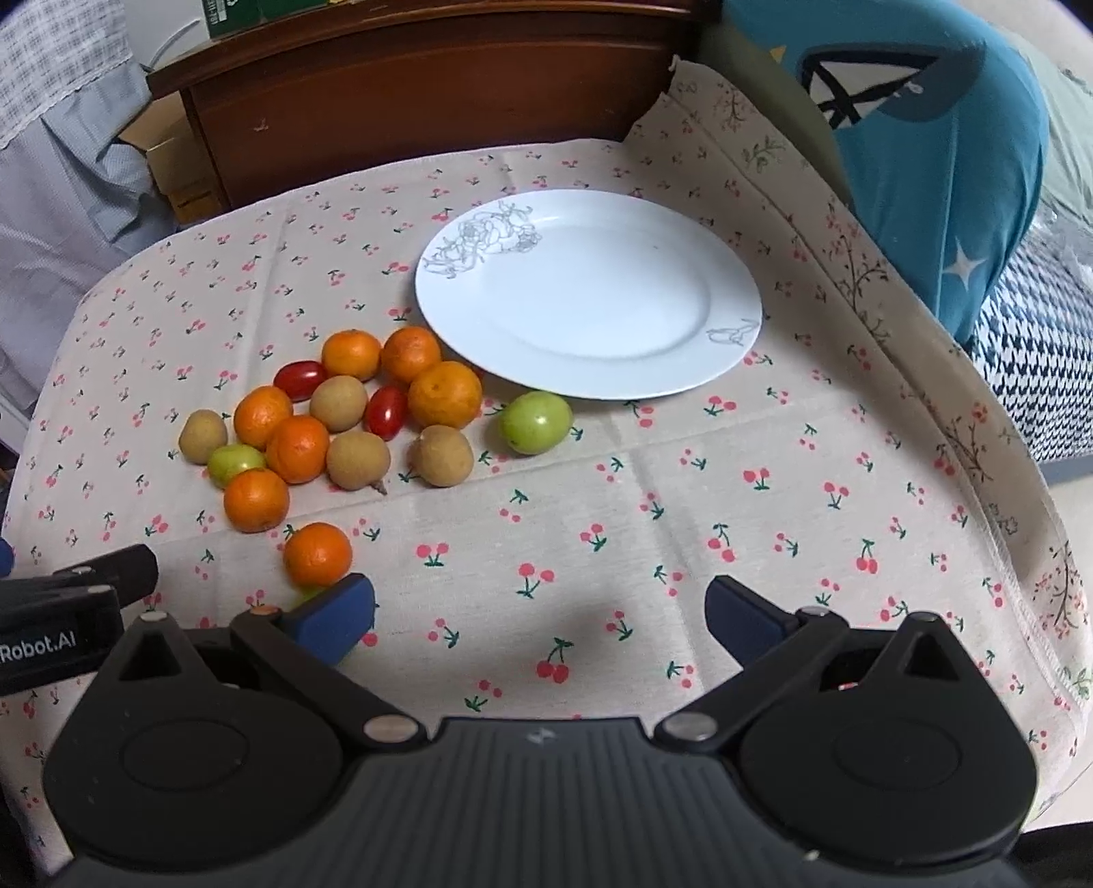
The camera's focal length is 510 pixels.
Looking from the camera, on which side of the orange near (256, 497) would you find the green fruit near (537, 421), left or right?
right
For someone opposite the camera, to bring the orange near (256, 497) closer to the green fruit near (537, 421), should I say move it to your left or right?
left
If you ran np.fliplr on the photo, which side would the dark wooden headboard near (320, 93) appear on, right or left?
right
